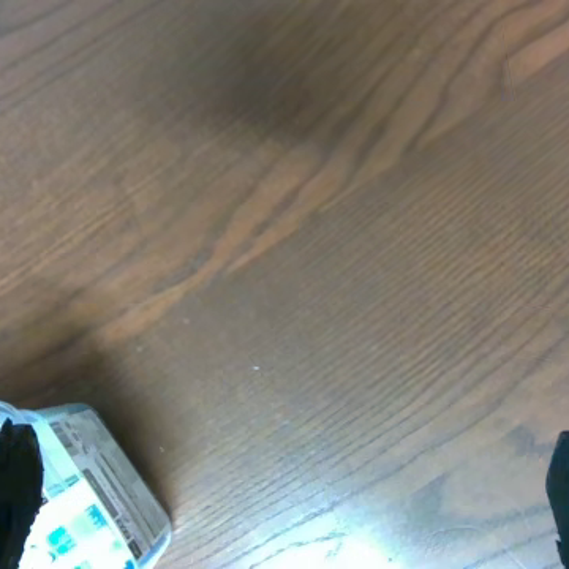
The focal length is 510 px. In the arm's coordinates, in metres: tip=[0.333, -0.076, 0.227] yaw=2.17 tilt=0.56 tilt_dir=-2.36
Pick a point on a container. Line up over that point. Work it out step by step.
Container: at (100, 528)
Going straight down, the gripper lands at: (337, 381)
Gap right in the picture: about -0.125 m
Gap up in the picture: about -0.077 m
Picture right, in the arm's axes = (cos(yaw), sin(yaw)) = (cos(2.17), sin(2.17)) = (-0.564, 0.826)
Picture up, in the arm's axes = (-sin(yaw), cos(yaw)) = (-0.826, -0.564)
Move = gap right * picture right + gap up * picture up = -0.125 * (-0.564, 0.826) + (-0.077) * (-0.826, -0.564) = (0.134, -0.060) m
Goal = tip + move = (0.333, -0.076) + (0.134, -0.060) = (0.467, -0.136) m
Distance to move = sqrt(0.134^2 + (-0.060)^2) = 0.147 m
Already lined up (within 0.02 m)? 0.147 >= 0.02, so no
